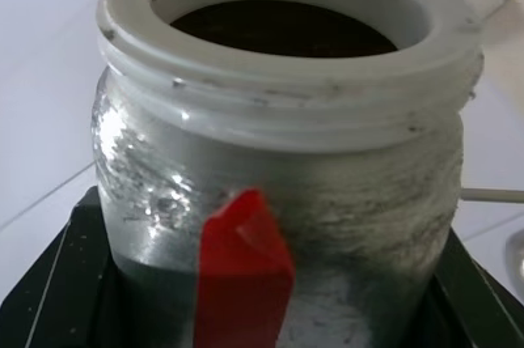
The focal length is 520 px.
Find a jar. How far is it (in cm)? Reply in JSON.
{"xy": [284, 215], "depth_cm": 5.4}
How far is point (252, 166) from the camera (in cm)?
5.3
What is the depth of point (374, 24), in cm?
6.5
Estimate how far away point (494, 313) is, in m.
0.061
